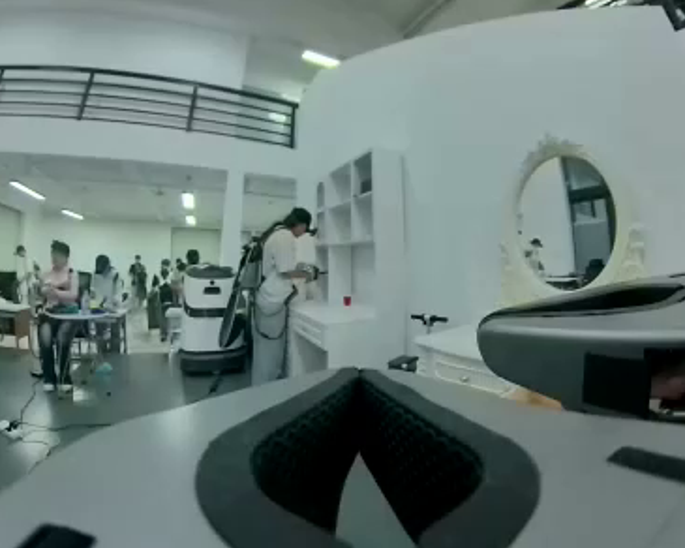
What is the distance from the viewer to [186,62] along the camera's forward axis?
3.068m

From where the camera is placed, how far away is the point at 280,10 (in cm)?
321.1

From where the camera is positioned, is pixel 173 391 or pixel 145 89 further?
pixel 145 89

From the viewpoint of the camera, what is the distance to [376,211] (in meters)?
1.762

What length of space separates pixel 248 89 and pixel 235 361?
12.688 ft

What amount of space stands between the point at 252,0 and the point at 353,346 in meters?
4.824

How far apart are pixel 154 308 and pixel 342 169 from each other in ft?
11.735

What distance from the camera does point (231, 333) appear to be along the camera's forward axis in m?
2.174

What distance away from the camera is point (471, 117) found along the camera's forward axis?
4.357 feet

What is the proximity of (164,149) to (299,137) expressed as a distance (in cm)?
182.4

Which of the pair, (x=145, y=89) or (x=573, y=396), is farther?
(x=145, y=89)

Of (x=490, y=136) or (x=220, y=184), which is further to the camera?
(x=220, y=184)

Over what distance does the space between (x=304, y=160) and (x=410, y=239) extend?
2.249m

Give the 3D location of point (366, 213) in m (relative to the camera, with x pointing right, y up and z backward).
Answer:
(0.167, 0.418, -1.900)

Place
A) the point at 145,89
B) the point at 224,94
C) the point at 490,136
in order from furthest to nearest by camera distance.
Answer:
the point at 224,94 > the point at 145,89 > the point at 490,136

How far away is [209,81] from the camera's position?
3239 millimetres

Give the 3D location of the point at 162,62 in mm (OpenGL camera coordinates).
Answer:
(-2581, 2829, -2906)

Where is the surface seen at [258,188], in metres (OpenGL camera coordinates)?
(-1.270, 1.248, -3.995)

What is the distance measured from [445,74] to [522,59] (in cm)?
55.5

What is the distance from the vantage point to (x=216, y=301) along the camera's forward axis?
2.570 m

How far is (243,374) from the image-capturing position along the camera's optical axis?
260.4 centimetres

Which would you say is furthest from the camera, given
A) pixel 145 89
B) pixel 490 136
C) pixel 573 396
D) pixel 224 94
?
pixel 224 94

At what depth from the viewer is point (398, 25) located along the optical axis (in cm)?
412.8
